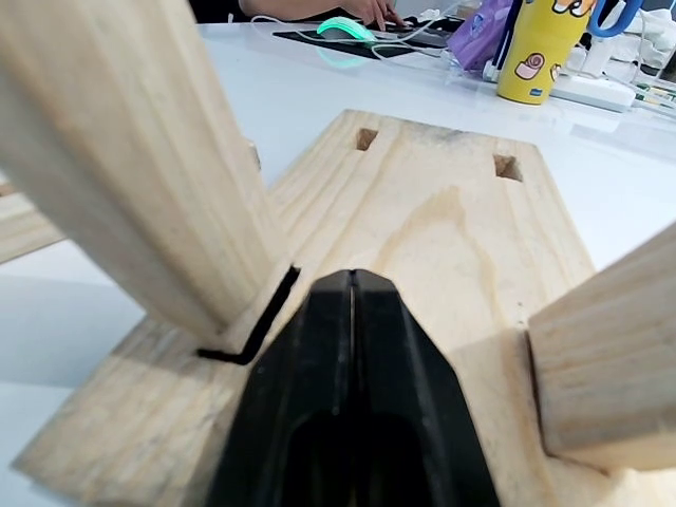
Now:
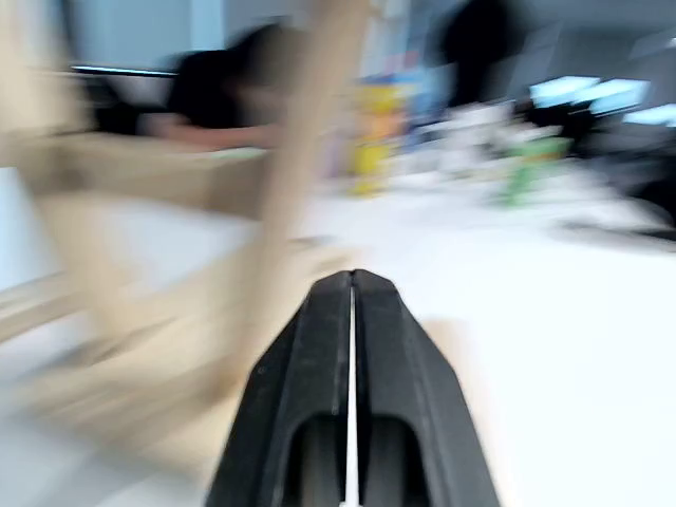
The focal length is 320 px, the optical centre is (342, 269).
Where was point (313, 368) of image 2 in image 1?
on the gripper
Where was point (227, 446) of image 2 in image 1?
on the gripper
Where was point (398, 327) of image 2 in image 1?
on the gripper
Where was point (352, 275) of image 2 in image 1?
on the gripper
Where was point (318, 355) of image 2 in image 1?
on the gripper
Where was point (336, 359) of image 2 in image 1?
on the gripper
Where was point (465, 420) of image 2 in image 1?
on the gripper
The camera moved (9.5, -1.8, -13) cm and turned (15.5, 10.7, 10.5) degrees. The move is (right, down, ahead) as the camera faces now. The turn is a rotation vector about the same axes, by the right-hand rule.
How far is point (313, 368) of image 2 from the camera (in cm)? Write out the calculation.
Match in image 1: it moves with the camera, so can't triangulate
Depth by eye ≈ 6.1 cm
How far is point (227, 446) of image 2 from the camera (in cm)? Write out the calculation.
Match in image 1: it moves with the camera, so can't triangulate
Depth by eye ≈ 5.4 cm
